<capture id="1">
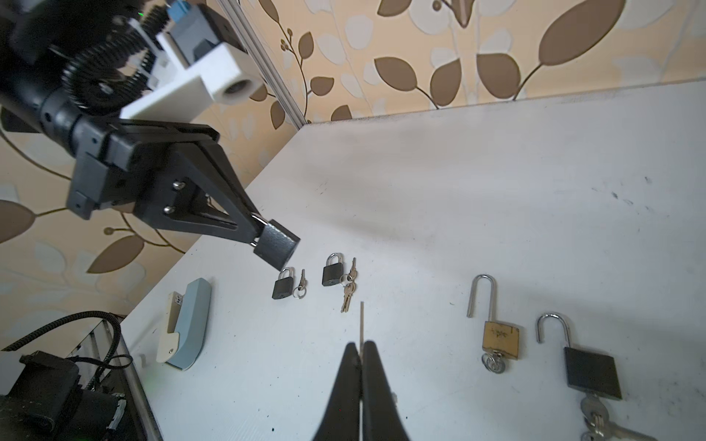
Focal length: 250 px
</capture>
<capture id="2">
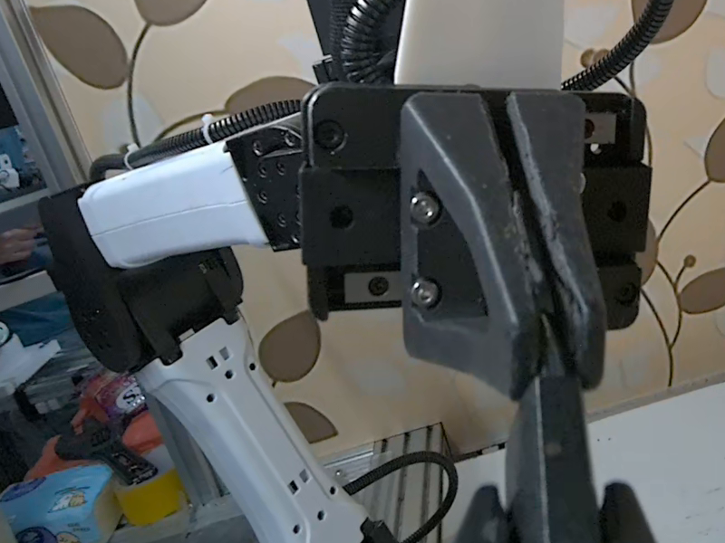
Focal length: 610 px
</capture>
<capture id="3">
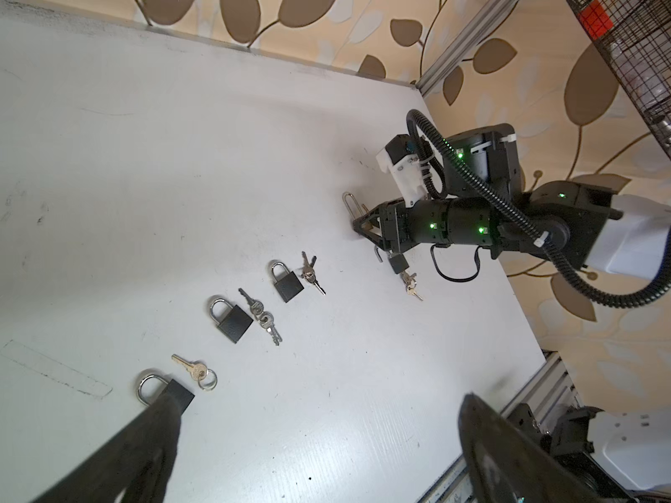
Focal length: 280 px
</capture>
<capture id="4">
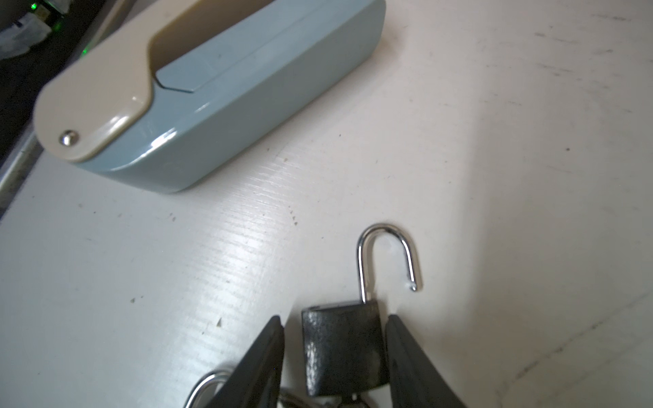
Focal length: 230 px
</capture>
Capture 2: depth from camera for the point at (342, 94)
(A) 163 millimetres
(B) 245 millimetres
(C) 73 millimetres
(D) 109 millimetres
A
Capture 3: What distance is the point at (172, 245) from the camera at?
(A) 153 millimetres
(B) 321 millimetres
B
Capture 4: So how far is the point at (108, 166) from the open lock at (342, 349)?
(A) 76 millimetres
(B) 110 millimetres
B
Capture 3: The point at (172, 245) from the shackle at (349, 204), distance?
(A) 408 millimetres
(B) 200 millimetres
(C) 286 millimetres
C
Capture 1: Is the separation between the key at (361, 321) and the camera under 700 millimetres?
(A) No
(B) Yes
B
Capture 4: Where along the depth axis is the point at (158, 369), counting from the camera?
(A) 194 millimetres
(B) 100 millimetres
B
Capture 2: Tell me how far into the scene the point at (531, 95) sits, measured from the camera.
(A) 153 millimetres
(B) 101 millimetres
A
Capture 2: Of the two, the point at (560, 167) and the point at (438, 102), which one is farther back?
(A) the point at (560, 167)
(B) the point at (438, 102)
B
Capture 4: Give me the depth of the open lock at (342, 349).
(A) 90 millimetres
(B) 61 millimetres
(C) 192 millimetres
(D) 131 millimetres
A
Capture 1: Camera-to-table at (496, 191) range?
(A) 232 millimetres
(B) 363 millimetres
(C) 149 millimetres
B
